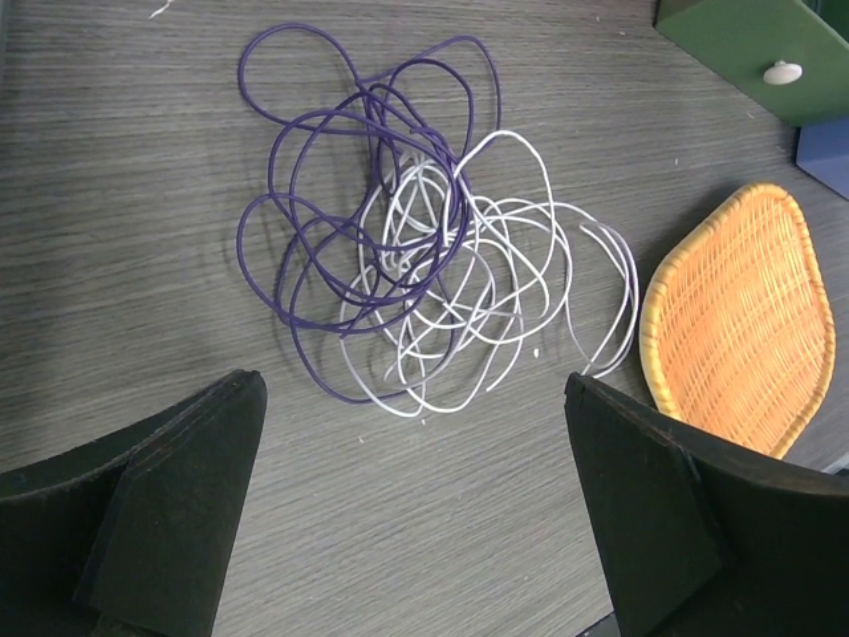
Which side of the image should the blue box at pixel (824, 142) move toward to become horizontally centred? left
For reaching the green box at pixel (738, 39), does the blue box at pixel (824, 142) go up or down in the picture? up
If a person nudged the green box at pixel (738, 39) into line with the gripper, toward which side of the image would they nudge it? left
